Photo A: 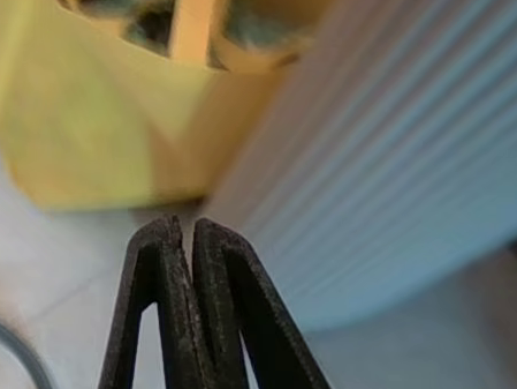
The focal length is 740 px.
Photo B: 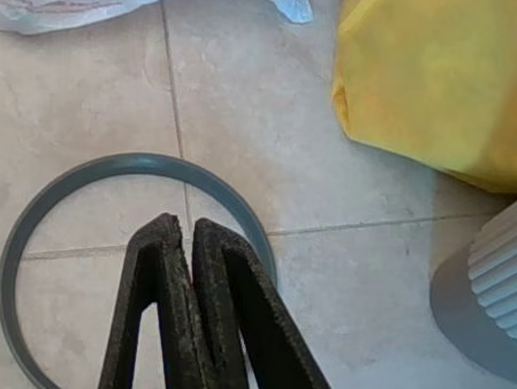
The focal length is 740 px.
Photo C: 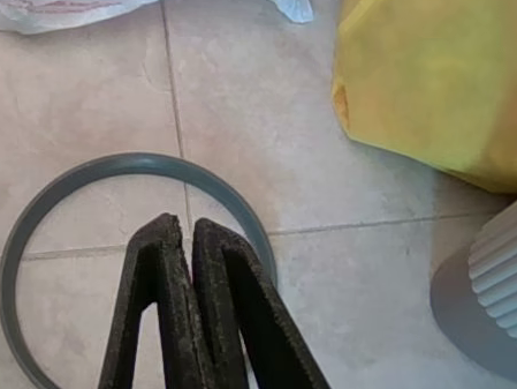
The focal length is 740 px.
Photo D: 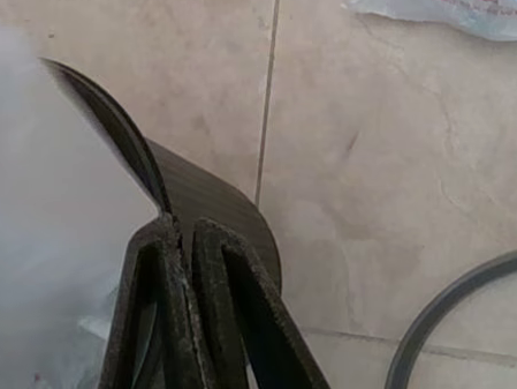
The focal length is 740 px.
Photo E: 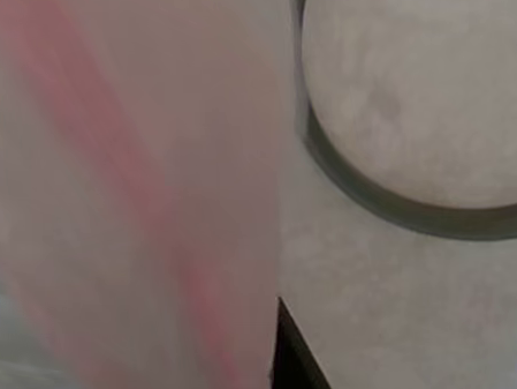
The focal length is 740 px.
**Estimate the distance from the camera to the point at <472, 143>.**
46.9 cm

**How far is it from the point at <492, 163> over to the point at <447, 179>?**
2.7 cm

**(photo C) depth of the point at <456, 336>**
67.6 cm

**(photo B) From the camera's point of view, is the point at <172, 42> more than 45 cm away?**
yes

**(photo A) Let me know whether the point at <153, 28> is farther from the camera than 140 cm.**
no

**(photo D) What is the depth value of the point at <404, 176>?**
59.2 cm

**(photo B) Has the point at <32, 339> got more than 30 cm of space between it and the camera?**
yes

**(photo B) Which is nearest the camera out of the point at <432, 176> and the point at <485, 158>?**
the point at <485, 158>

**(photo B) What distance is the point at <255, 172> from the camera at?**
72.4 cm

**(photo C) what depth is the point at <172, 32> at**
76.7 cm

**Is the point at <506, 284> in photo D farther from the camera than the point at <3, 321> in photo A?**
no

